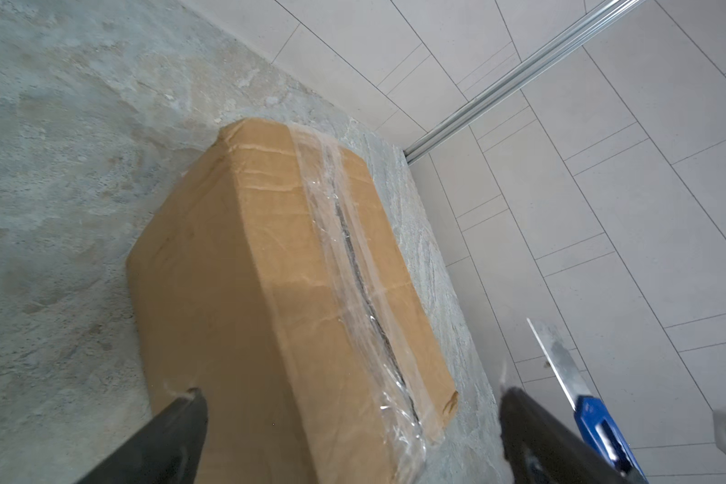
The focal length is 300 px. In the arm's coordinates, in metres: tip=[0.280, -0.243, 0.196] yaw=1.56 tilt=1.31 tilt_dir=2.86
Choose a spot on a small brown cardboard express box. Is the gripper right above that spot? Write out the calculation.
Small brown cardboard express box: pixel (249, 319)
Spot straight below the gripper: (133, 467)
Gap right in the image ~ -0.014 m (measured in the arm's xy plane; from this camera angle, the point appears right of the landing spot)
Gap up in the image ~ 0.038 m
Image right, in the arm's axes = (cos(yaw), sin(yaw)) = (cos(1.56), sin(1.56)) = (0.011, 1.000)
Image up, in the arm's axes = (-sin(yaw), cos(yaw)) = (-1.000, 0.011)
Move = gap right * image right + gap up * image up = -0.014 * (0.011, 1.000) + 0.038 * (-1.000, 0.011) = (-0.038, -0.014) m
Goal = tip + move = (0.280, -0.243) + (-0.038, -0.014) = (0.242, -0.257) m
Length of the move = sqrt((-0.038)**2 + (-0.014)**2) = 0.040 m
Lined up (within 0.02 m)? 0.040 >= 0.02, so no
